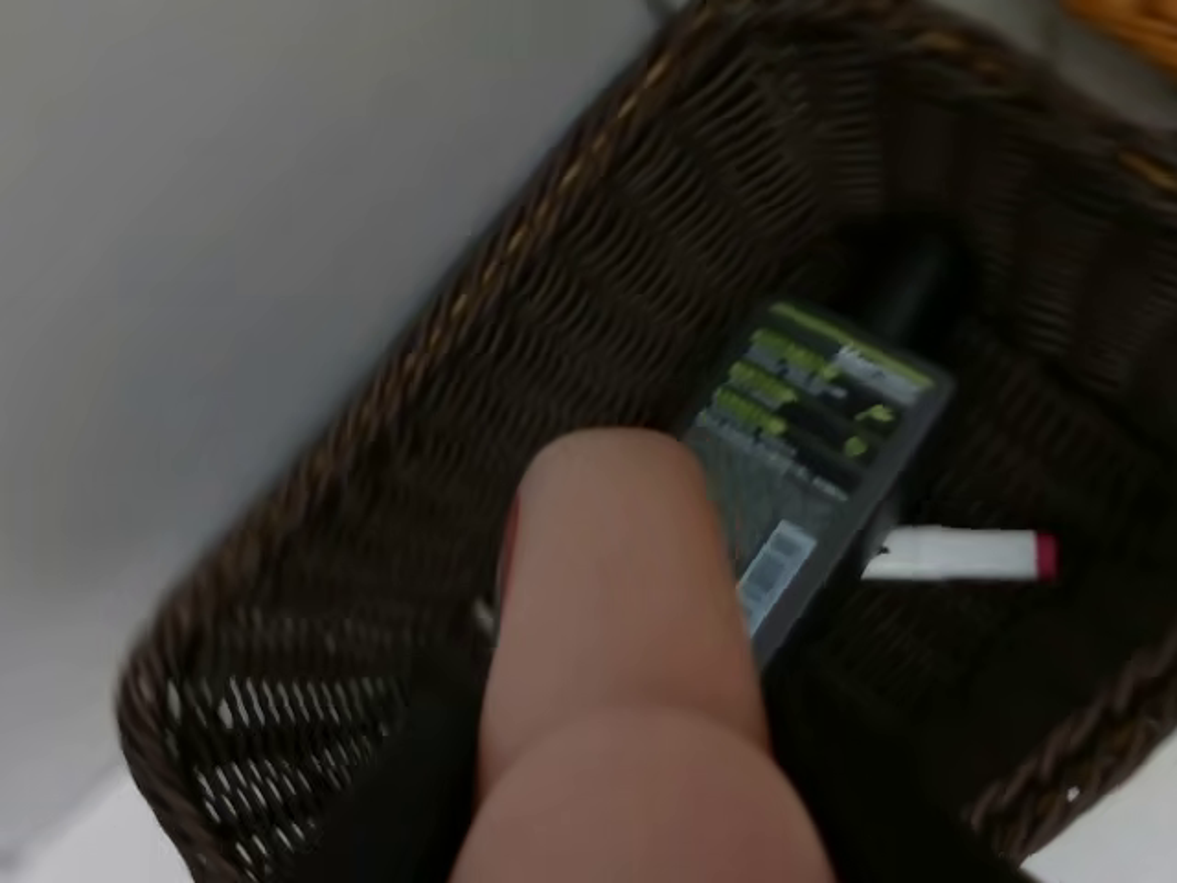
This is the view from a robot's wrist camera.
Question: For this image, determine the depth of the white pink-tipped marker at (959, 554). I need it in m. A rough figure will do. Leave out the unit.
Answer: 0.32

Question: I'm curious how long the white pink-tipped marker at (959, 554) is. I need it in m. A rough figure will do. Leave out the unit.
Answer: 0.05

